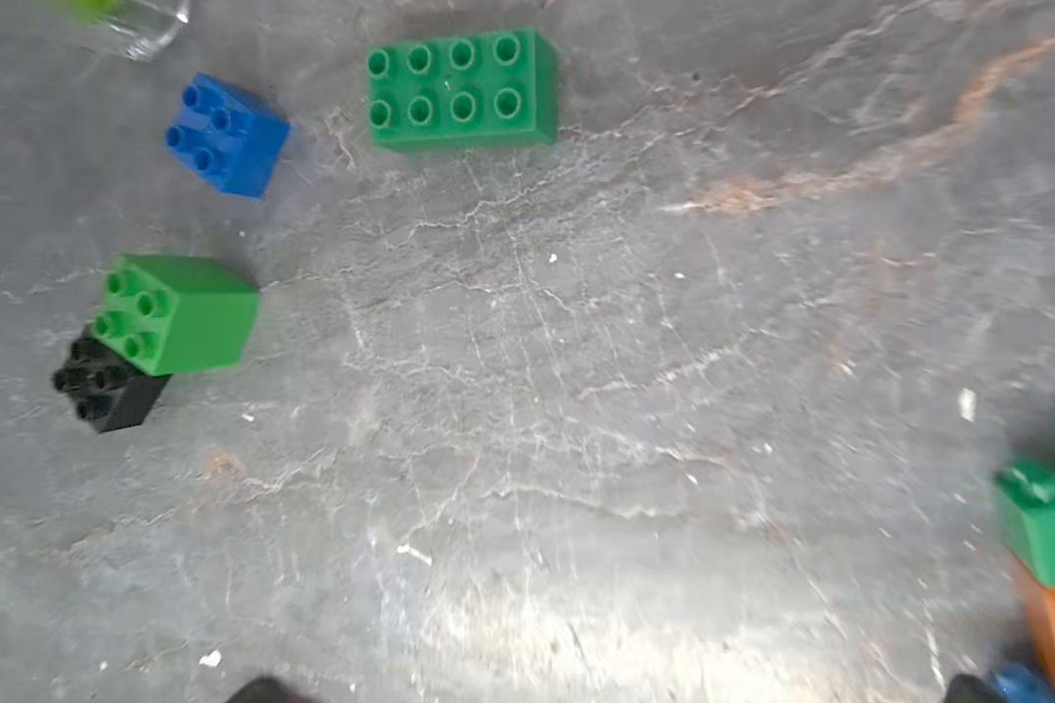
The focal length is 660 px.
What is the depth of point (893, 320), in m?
0.210
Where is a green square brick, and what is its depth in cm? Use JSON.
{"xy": [178, 312], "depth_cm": 24.1}
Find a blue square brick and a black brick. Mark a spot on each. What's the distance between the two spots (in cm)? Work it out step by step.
Blue square brick: pixel (226, 135), depth ≈ 25.1 cm
Black brick: pixel (108, 384), depth ≈ 26.7 cm
Gap across the image ≈ 10.6 cm
Depth gap = 26.7 - 25.1 = 1.6 cm
Straight-line distance = sqrt(gap across the image^2 + depth gap^2) = sqrt(10.6^2 + 1.6^2) = 10.7 cm
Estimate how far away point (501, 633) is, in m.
0.253
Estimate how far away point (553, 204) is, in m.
0.238
